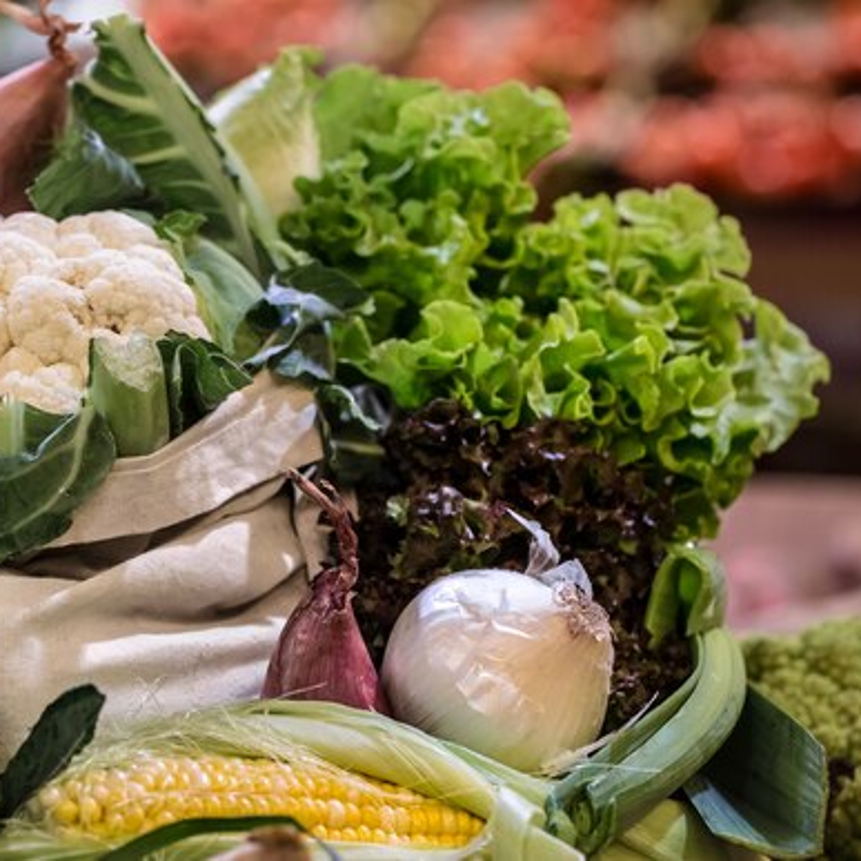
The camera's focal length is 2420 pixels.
In three-dimensional space, how far apart are the corn cob at <248, 795> and the white onion at <503, 664> in cm? Leave out the unit.
Answer: 12.0
Distance of the white onion at <503, 664> from the lens in cm? Leave out the unit.
Answer: 85.6
Tell me: the leafy green vegetable at <546, 288> or the red onion at <328, 628>, which is nearer the camera?
Answer: red onion
Seen from the camera, which is farther off, the corn cob or the cauliflower floret at <7, 303>?
Answer: cauliflower floret
The surface at <254, 252> vs the surface at <32, 437>, which is nearer the lens?
Answer: surface at <32, 437>
